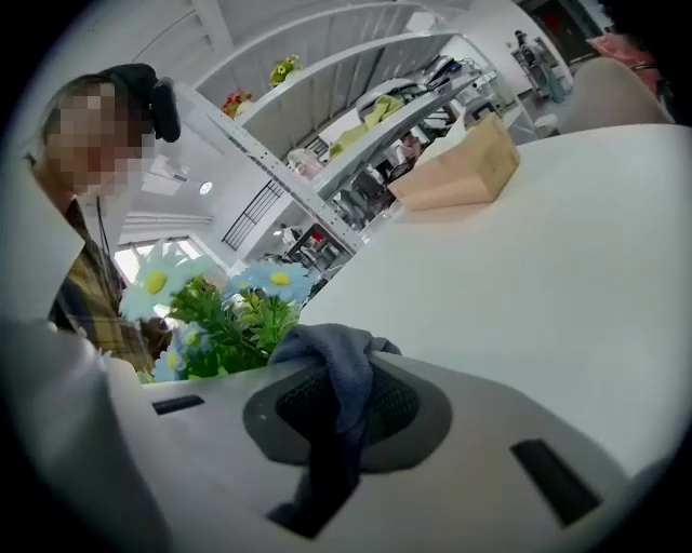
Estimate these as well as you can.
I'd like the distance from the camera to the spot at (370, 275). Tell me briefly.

Around 309 mm.

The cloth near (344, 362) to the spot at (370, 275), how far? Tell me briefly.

roughly 234 mm

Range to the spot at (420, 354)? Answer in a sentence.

That's 119 mm.

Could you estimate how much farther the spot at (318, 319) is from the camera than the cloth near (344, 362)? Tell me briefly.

276 mm farther.

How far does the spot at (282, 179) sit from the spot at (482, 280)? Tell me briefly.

Roughly 641 mm in a straight line.

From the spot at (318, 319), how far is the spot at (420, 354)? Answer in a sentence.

The distance is about 275 mm.

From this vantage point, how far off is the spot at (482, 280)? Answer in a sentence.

I'd estimate 118 mm.

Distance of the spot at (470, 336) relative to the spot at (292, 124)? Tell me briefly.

1182 mm

